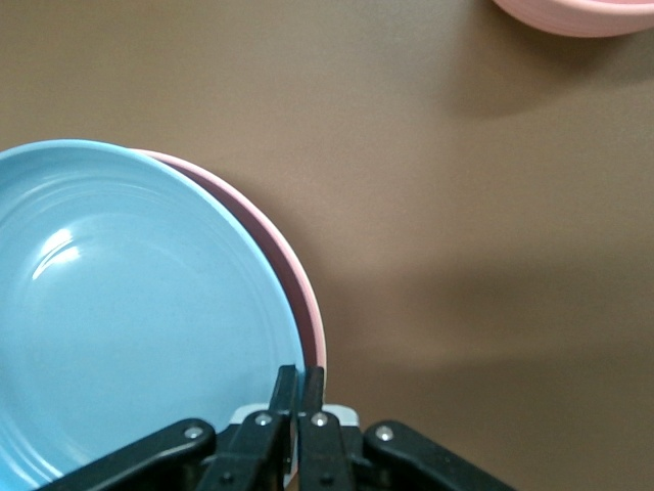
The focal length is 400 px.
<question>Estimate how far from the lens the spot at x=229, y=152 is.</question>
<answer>21.9 centimeters.</answer>
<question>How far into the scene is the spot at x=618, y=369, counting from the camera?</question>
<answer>19.1 centimeters.</answer>
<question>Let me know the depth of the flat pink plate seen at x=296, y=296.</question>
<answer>17.7 centimeters.</answer>
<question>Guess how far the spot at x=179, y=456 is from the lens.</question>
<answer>10.0 centimeters.</answer>
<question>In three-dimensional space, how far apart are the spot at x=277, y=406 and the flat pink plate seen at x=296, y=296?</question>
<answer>5.8 centimeters.</answer>
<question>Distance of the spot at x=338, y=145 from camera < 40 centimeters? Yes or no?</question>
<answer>Yes.</answer>
